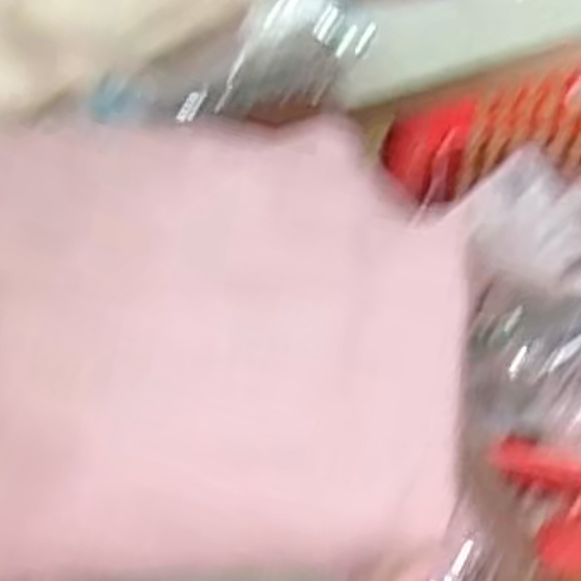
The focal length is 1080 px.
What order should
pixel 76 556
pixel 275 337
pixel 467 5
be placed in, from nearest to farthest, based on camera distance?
pixel 76 556 → pixel 275 337 → pixel 467 5

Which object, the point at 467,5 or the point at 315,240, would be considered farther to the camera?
the point at 467,5

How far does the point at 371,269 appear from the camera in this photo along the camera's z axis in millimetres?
454

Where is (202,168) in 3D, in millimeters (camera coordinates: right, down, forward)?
(-38, -52, 475)

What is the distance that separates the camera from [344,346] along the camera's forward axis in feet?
1.431

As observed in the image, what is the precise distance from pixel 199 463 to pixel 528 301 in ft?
2.186

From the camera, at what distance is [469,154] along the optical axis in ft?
3.663

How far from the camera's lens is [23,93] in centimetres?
65.9

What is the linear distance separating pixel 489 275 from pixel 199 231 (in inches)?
24.28

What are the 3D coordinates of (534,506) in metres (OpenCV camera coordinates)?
(0.228, 0.203, 0.998)

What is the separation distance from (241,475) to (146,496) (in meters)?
0.036

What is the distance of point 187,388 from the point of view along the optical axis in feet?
1.368

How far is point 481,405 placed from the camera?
3.382 feet

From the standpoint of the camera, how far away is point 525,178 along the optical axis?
111.8 centimetres

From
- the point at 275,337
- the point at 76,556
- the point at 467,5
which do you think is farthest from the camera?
the point at 467,5

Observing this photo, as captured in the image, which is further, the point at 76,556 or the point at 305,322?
the point at 305,322

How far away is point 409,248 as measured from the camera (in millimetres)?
457

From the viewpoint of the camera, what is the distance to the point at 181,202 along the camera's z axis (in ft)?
1.528

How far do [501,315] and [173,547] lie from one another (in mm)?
661

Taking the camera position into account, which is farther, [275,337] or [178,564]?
[275,337]

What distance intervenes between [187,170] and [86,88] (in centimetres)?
21.9

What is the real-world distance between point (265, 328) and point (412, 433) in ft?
0.245

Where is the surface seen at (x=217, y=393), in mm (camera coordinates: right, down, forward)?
(-28, 40, 418)
